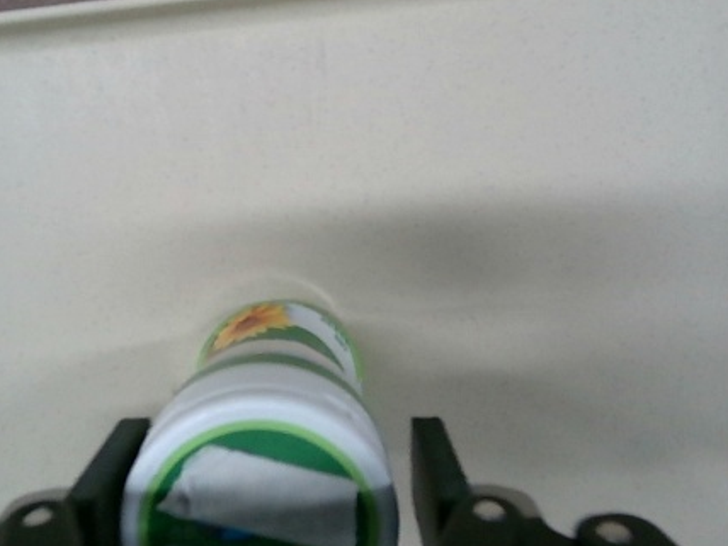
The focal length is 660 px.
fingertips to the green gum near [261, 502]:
31 mm
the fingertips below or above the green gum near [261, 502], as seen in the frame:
above
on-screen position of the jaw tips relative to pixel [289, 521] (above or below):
above
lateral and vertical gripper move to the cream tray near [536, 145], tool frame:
right 75 mm, up 68 mm
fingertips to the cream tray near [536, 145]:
116 mm
